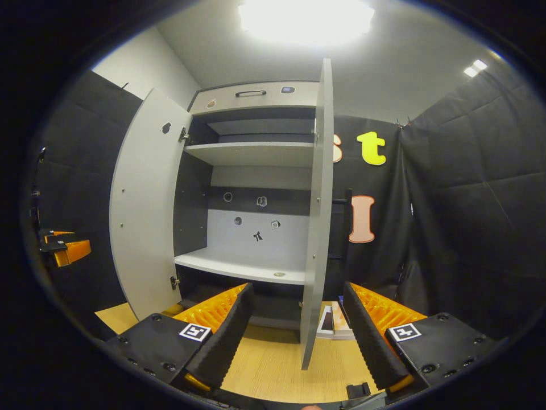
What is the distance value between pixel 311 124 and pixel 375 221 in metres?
0.753

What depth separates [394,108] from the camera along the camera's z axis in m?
1.008

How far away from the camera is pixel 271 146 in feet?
1.774

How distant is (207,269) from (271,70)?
942mm

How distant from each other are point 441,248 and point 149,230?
1188 mm

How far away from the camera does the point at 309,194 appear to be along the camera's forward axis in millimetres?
772

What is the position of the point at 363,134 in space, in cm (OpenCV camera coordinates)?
(59.6, -56.0, 106.1)

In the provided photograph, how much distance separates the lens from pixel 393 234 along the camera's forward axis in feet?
3.047

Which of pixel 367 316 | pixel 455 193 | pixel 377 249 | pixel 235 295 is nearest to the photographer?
pixel 367 316

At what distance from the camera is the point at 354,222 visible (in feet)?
3.307

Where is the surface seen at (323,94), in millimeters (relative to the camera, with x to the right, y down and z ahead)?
(82, -229, 270)

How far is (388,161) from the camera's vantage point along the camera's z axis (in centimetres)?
100.5

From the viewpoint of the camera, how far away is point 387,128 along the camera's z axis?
1.024 metres

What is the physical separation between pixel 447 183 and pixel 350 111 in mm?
902

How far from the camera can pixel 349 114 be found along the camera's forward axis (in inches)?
43.08

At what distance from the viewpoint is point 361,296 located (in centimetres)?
10.6

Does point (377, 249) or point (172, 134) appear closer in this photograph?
point (172, 134)

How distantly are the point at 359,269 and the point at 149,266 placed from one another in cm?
108.4

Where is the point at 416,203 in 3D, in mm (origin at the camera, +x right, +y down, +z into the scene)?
(812, -15, 821)

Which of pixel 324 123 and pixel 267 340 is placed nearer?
pixel 324 123

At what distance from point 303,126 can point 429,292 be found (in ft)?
3.687

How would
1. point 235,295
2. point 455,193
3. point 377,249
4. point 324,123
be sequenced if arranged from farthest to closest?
point 377,249
point 455,193
point 324,123
point 235,295

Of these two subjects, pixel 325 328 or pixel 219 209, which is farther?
pixel 219 209
